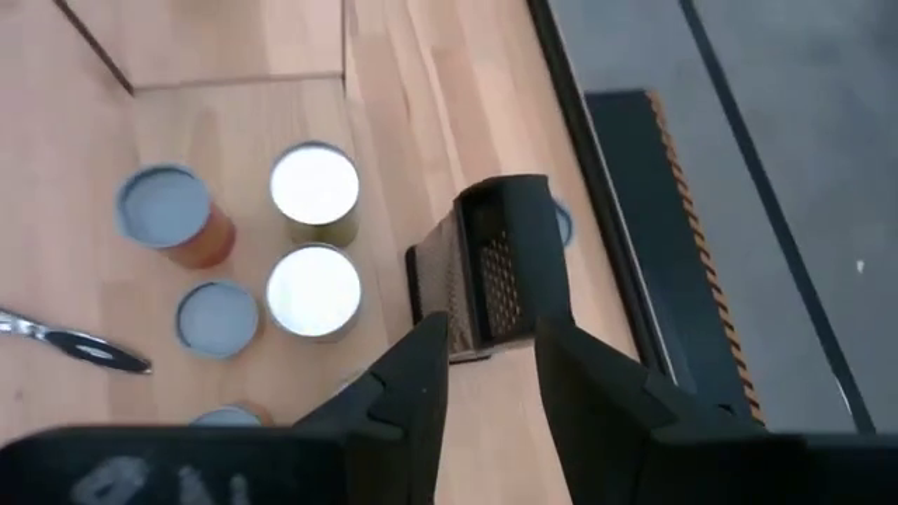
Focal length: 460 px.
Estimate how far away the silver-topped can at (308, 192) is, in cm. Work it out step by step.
Actual size ≈ 6.5 cm
Opposite edges: (269, 190), (359, 196)
Size in pixels = √((359 − 269)² + (196 − 190)²) = 90 px
Distance from the camera = focal length × actual size ÷ size in pixels = 460 × 6.5 ÷ 90 = 33.2 cm
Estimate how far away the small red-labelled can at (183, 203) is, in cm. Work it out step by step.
Actual size ≈ 6.0 cm
Opposite edges: (160, 250), (197, 177)
Size in pixels = √((197 − 160)² + (250 − 177)²) = 82 px
Distance from the camera = focal length × actual size ÷ size in pixels = 460 × 6.0 ÷ 82 = 33.7 cm
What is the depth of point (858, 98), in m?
1.905
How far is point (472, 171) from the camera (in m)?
0.527
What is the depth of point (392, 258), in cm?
48.5
